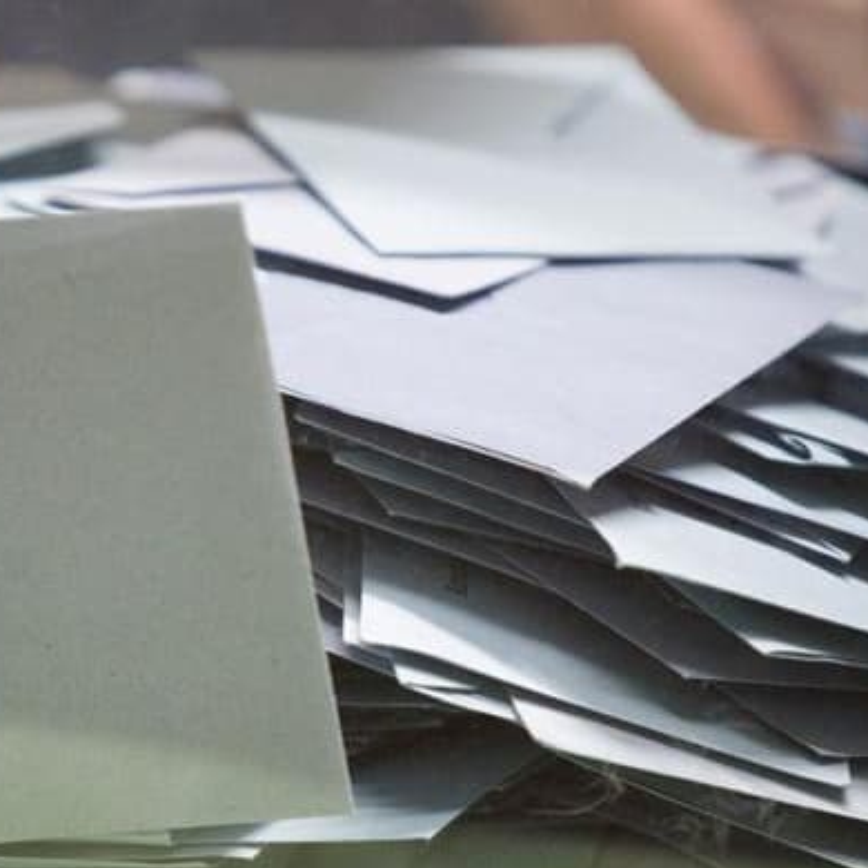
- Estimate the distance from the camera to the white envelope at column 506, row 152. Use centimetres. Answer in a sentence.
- Along the camera's viewing axis, the white envelope at column 506, row 152 is 71.7 centimetres out.
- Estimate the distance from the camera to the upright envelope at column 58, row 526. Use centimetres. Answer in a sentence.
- Along the camera's viewing axis, the upright envelope at column 58, row 526 is 54.7 centimetres out.
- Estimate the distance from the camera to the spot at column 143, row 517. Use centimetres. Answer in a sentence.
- Along the camera's viewing axis, the spot at column 143, row 517 is 54.3 centimetres out.
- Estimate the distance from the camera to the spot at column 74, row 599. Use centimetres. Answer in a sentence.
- Along the camera's viewing axis, the spot at column 74, row 599 is 55.0 centimetres out.
